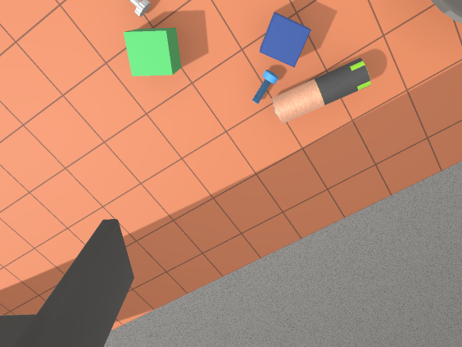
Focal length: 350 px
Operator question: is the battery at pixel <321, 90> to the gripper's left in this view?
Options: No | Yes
No
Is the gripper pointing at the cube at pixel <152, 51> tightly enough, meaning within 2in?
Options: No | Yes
No
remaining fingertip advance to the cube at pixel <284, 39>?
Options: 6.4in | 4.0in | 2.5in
6.4in
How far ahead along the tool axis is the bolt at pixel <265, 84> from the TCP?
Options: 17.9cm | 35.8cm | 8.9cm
17.9cm
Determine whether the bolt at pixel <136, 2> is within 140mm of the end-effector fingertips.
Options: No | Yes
No
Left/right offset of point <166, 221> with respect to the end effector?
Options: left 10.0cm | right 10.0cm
left 10.0cm
